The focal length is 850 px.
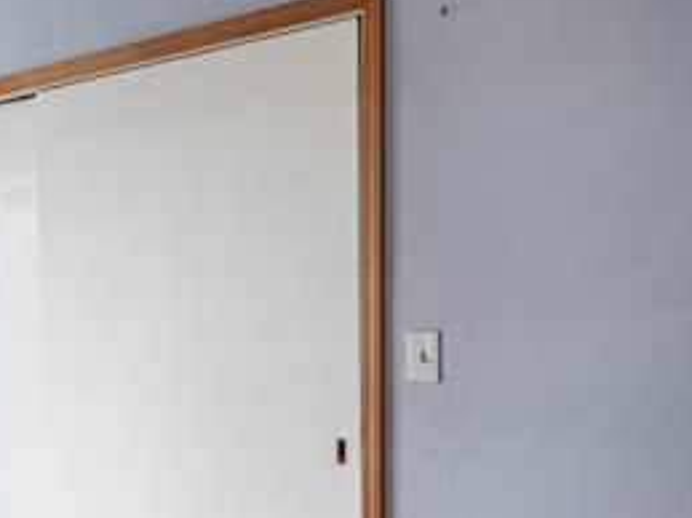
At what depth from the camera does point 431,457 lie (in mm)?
1991

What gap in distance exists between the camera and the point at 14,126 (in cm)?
282

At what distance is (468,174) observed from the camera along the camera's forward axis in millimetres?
1990

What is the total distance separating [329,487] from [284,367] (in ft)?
1.08

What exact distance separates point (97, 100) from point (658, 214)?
161 cm

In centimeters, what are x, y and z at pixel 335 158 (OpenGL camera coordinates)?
(-4, 24, -216)

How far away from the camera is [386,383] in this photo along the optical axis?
205cm

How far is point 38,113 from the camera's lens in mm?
2683

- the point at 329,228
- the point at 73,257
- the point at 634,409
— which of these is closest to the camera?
the point at 634,409

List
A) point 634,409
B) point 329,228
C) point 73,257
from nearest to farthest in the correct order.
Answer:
point 634,409, point 329,228, point 73,257

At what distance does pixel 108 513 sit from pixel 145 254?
2.65ft

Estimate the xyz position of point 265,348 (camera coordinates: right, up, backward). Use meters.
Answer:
(-0.22, -0.24, -2.23)

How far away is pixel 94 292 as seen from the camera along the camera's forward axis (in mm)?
2534

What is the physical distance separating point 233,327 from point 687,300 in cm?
109

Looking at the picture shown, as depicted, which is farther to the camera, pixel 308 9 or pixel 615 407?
pixel 308 9

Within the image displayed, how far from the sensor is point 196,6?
239cm

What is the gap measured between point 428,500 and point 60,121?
1.62m

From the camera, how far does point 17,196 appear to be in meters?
2.80

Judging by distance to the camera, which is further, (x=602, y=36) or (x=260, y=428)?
(x=260, y=428)

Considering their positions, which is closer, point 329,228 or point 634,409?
point 634,409

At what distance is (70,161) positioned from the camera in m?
2.60

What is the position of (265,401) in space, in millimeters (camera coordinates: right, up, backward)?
(-218, -380, -2217)

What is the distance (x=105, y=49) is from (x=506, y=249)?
137 centimetres
